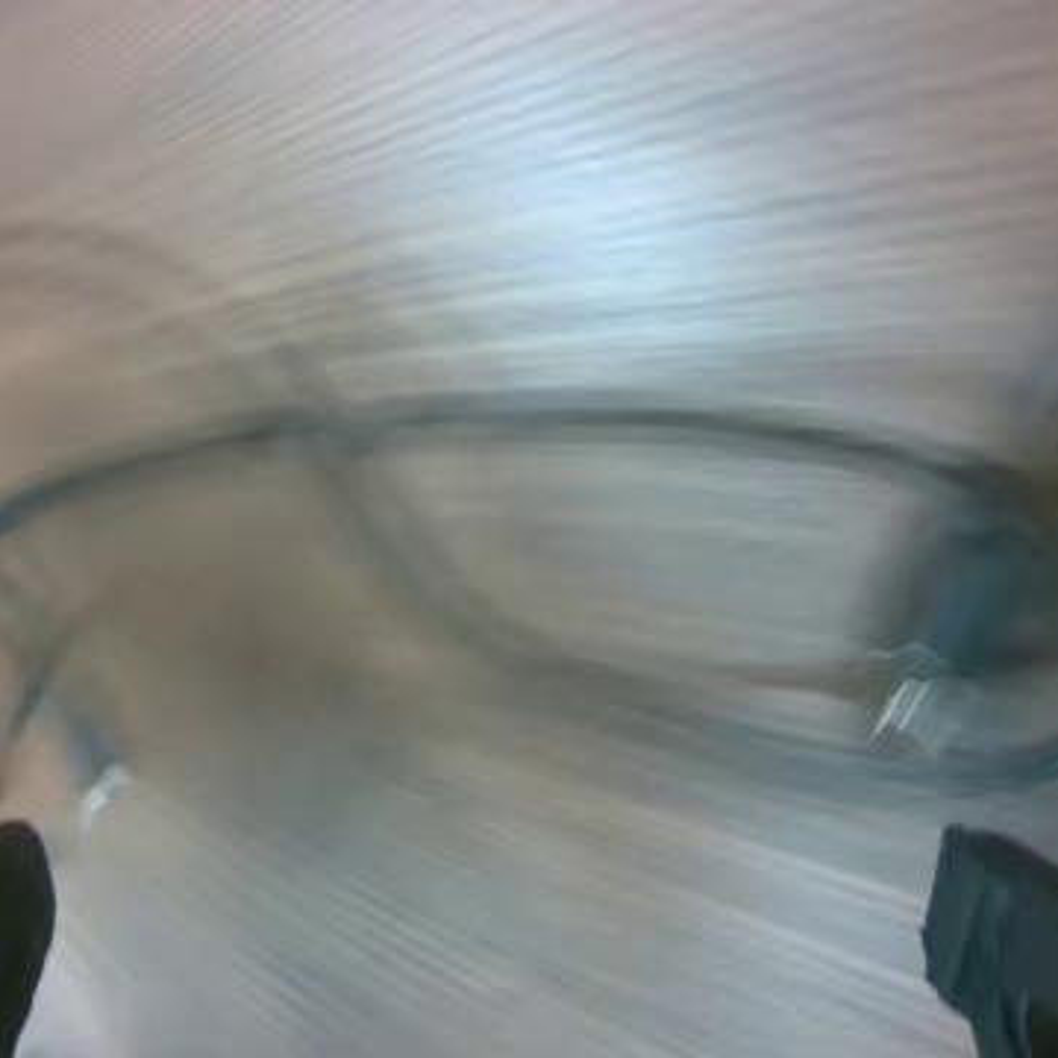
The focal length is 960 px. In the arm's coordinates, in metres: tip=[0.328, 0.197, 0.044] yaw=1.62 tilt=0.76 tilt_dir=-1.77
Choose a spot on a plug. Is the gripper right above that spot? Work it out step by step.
Plug: pixel (933, 683)
Where the gripper would land: (767, 705)
Gap right in the picture ≈ 0.022 m
Gap up in the picture ≈ 0.010 m
Picture right, in the arm's axes = (cos(yaw), sin(yaw)) = (cos(1.62), sin(1.62)) = (-0.049, 0.999)
Picture up, in the arm's axes = (-sin(yaw), cos(yaw)) = (-0.999, -0.049)
Move = gap right × picture right + gap up × picture up = 0.022 × (-0.049, 0.999) + 0.010 × (-0.999, -0.049) = (-0.011, 0.021) m
New position = tip + move = (0.328, 0.197) + (-0.011, 0.021) = (0.317, 0.218) m
Length of the move = √((-0.011)² + 0.021²) = 0.024 m
Lined up (within 0.02 m)? 0.024 ≥ 0.02, so no
